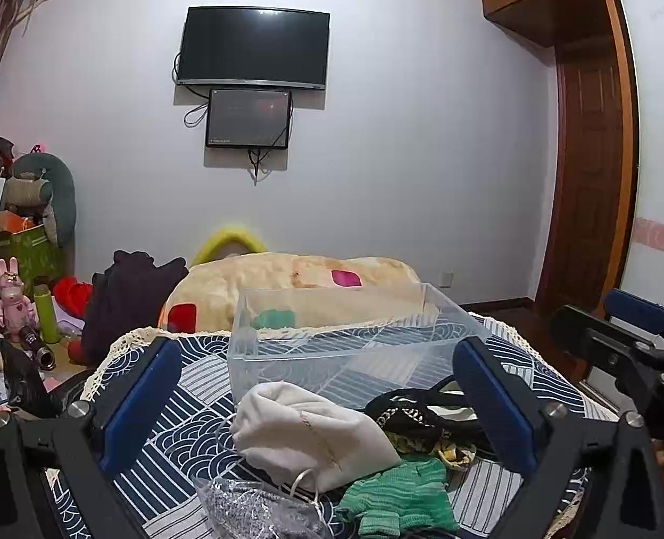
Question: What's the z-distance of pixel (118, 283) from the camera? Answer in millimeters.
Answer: 700 millimeters.

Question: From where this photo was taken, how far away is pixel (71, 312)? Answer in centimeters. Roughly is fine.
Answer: 81 centimeters.

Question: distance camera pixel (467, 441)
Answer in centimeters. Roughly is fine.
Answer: 21 centimeters.

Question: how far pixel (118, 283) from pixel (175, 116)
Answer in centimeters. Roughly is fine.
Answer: 102 centimeters.

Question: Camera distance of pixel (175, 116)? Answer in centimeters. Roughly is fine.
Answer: 133 centimeters.

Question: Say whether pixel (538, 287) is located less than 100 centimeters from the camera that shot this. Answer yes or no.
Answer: No.

